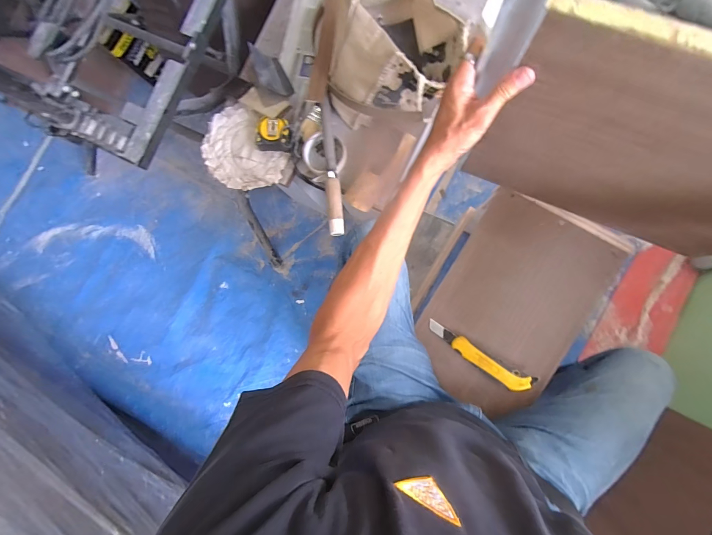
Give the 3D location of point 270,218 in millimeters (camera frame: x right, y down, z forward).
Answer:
(-303, -173, 1153)

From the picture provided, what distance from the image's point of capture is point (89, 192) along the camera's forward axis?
1296 millimetres

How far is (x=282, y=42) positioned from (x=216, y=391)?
3.457 feet

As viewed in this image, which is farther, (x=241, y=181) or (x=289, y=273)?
(x=289, y=273)

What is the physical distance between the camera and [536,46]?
0.974 feet

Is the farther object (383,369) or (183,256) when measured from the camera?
(183,256)

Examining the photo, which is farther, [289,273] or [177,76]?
[289,273]

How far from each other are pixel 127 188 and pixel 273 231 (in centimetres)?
63.5

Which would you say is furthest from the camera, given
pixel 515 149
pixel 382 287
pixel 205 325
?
pixel 205 325

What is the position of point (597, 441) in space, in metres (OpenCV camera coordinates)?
(0.362, 0.262, 0.491)

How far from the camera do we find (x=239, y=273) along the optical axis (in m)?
1.16

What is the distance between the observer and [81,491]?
73.1 centimetres

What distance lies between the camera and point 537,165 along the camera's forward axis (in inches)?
18.45

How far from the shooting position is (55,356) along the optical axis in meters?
1.07

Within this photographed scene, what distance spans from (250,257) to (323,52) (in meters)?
0.71

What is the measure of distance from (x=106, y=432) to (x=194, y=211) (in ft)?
2.40

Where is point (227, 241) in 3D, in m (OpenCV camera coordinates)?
(-0.454, -0.091, 1.156)

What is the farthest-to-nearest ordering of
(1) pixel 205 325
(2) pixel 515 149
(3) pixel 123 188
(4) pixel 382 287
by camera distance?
(3) pixel 123 188 > (1) pixel 205 325 > (2) pixel 515 149 > (4) pixel 382 287

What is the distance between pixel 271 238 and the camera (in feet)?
3.73

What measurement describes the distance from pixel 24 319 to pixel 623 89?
169.9 cm

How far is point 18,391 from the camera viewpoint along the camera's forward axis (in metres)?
0.92

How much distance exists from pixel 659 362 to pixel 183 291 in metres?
1.29

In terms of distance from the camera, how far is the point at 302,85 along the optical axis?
0.67 m
